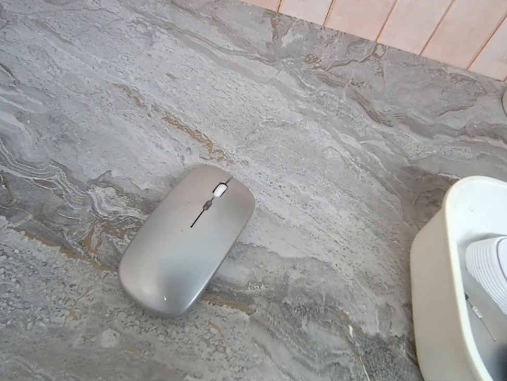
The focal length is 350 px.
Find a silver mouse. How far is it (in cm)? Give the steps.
Pixel: (182, 242)
Edges: (140, 304), (230, 174)
Size in the image = sqrt((230 - 140)^2 + (304 - 174)^2) = 158 px
Real size: about 10.3 cm
Distance = focal length * real size / size in the image = 350 * 10.3 / 158 = 22.8 cm
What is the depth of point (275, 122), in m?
0.33
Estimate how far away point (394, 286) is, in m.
0.27
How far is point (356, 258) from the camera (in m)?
0.28
